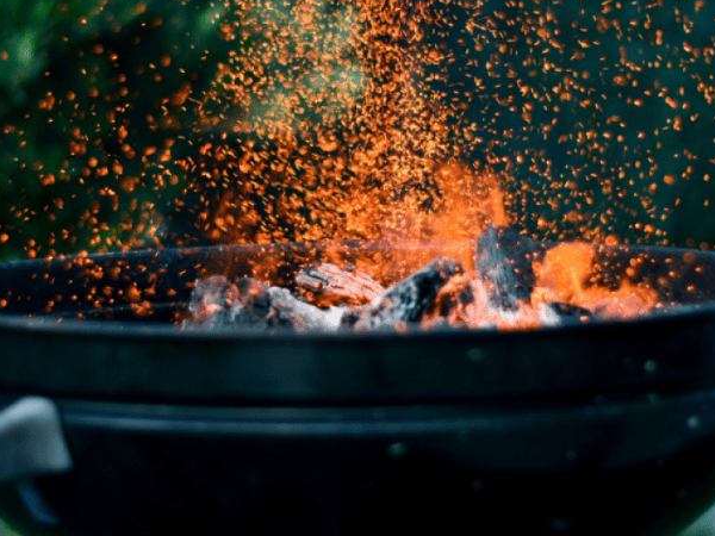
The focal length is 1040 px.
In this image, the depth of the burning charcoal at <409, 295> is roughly 755 millimetres.
